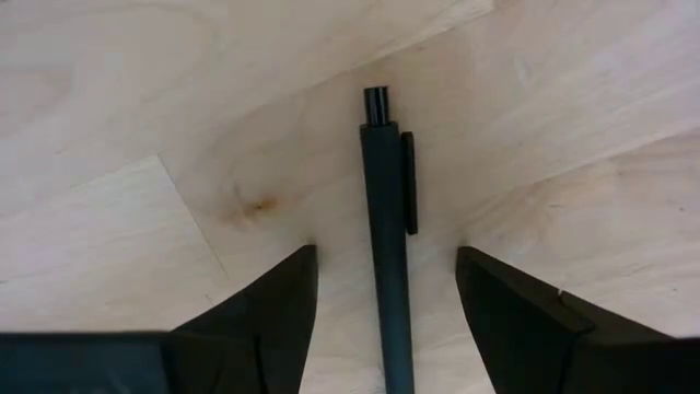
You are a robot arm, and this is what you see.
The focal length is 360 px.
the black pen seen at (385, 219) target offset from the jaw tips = left 0.001 metres, then up 0.016 metres, then back 0.006 metres
